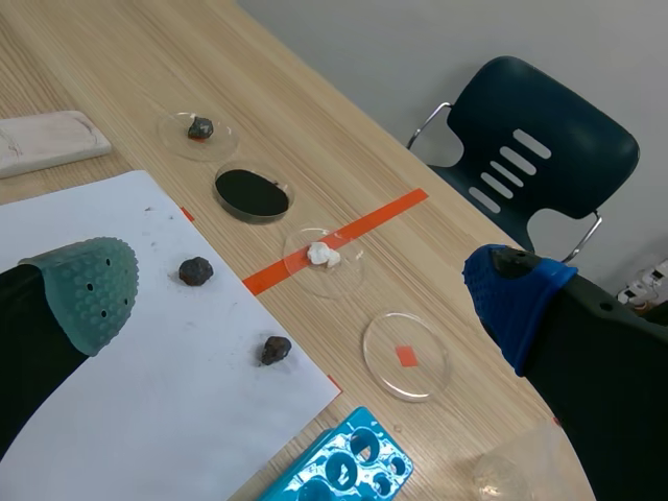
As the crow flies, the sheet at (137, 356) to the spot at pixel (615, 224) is 1682 mm.
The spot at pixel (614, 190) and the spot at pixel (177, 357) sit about 1016 mm from each other.
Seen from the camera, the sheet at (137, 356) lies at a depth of 304 mm.
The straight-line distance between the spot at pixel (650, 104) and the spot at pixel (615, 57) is 206 mm.
